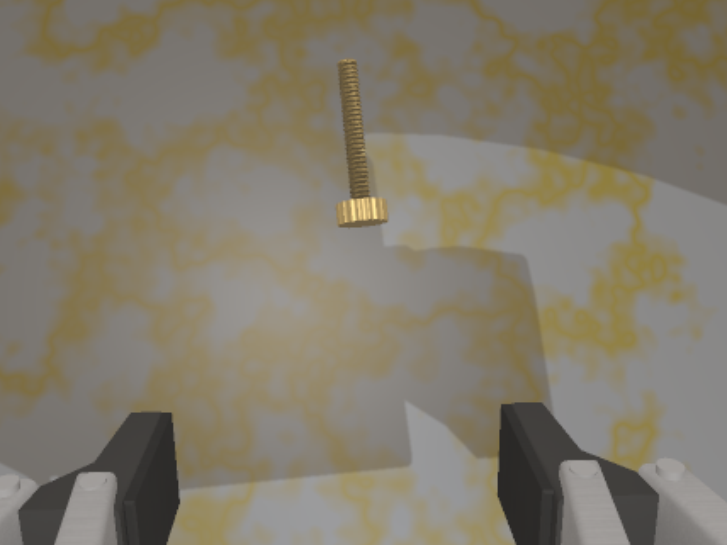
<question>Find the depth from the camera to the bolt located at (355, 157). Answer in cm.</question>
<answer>The camera is separated from the bolt located at (355, 157) by 16.4cm.</answer>
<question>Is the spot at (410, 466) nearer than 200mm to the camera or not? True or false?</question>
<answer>true</answer>
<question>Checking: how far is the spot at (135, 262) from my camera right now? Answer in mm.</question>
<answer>Along the camera's viewing axis, the spot at (135, 262) is 163mm out.</answer>
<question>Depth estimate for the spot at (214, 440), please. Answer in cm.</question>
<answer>In camera coordinates, the spot at (214, 440) has a depth of 16.2cm.</answer>
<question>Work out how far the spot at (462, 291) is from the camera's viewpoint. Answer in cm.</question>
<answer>The spot at (462, 291) appears at a camera distance of 17.2cm.</answer>
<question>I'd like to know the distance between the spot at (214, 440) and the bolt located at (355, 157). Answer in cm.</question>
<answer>Between the spot at (214, 440) and the bolt located at (355, 157), the distance is 7.3cm.</answer>
